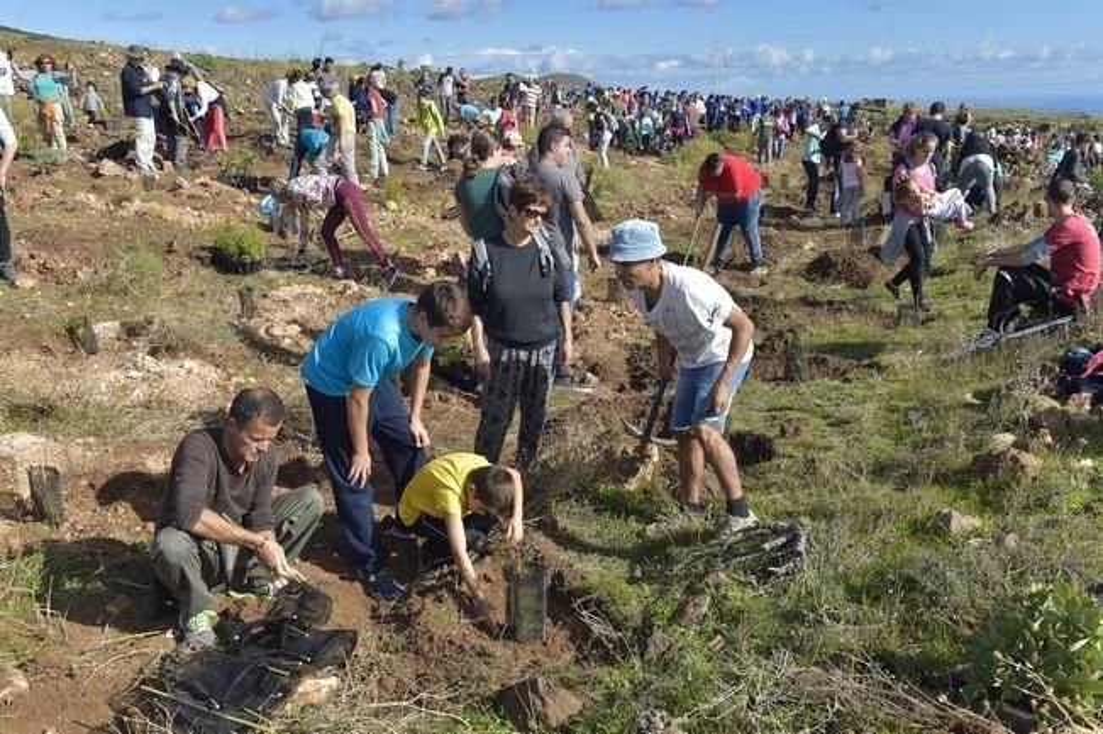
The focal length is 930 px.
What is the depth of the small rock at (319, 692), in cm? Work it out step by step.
Edge pixels: (293, 693), (339, 687)
Actual span ≈ 17.0 cm
Span in the image = √((339 - 293)² + (693 - 687)²) = 46 px
Depth = focal length × actual span / span in the image = 930 × 17.0 / 46 = 343.7 cm
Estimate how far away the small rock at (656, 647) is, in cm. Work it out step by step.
Edge pixels: (665, 632), (646, 660)
Actual span ≈ 13.7 cm
Span in the image = √((665 - 646)² + (660 - 632)²) = 34 px
Depth = focal length × actual span / span in the image = 930 × 13.7 / 34 = 374.7 cm
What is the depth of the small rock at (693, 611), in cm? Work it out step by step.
Edge pixels: (678, 609), (709, 609)
Actual span ≈ 12.7 cm
Span in the image = 709 - 678 = 31 px
Depth = focal length × actual span / span in the image = 930 × 12.7 / 31 = 381.0 cm
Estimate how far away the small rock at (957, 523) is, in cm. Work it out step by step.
Edge pixels: (935, 514), (980, 528)
Actual span ≈ 22.3 cm
Span in the image = √((980 - 935)² + (528 - 514)²) = 47 px
Depth = focal length × actual span / span in the image = 930 × 22.3 / 47 = 441.3 cm
